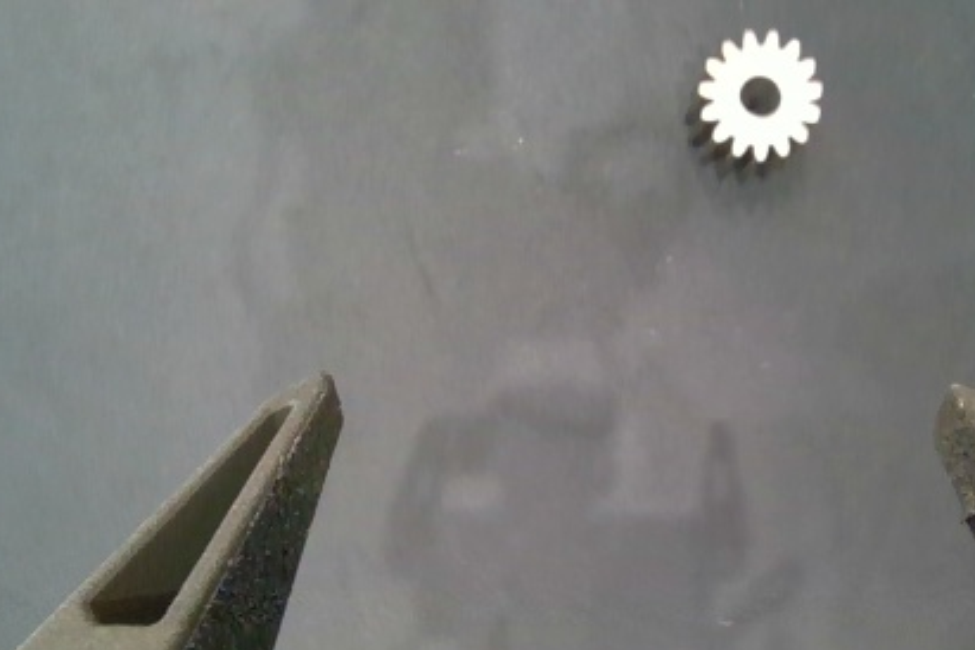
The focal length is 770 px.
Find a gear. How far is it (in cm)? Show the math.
Location: (760, 93)
Edge pixels: (701, 97), (819, 97)
Size in the image = 819 - 701 = 118 px
Actual size ≈ 4.1 cm
Distance from the camera = focal length · actual size / size in the image = 770 · 4.1 / 118 = 26.8 cm
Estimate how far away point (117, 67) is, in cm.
27.1
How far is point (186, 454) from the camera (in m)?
0.281
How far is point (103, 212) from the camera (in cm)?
27.4
